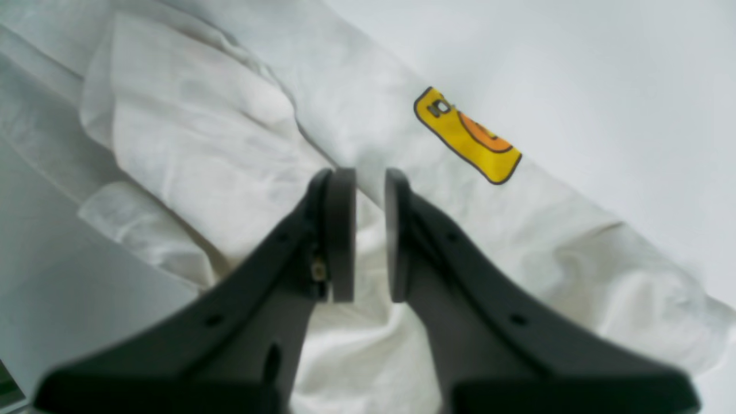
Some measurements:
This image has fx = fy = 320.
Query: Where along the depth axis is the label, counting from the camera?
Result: 8.4 inches.
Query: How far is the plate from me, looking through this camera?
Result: The camera can't see the plate from here.
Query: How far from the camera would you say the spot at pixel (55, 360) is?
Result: Somewhere near 7.1 inches.
